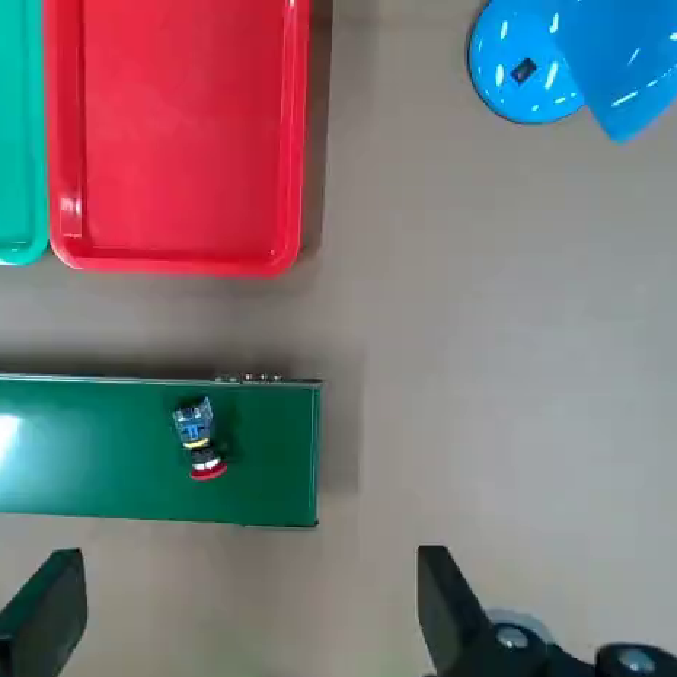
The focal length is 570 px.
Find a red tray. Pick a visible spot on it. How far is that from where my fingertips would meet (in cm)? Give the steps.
Where the fingertips would meet: at (256, 549), depth ≈ 15.6 cm
Red tray: at (176, 95), depth ≈ 58.7 cm
Ahead = object depth − fingertip depth = 58.7 − 15.6 = 43.1 cm
Right of the fingertips ≈ -10.7 cm
Down from the fingertips ≈ -32.3 cm
Straight-line distance = √(ahead² + right² + down²) = √(43.1² + (-10.7)² + (-32.3)²) = 54.9 cm
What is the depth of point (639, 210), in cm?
59.3
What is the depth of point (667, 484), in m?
0.645
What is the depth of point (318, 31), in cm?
57.3
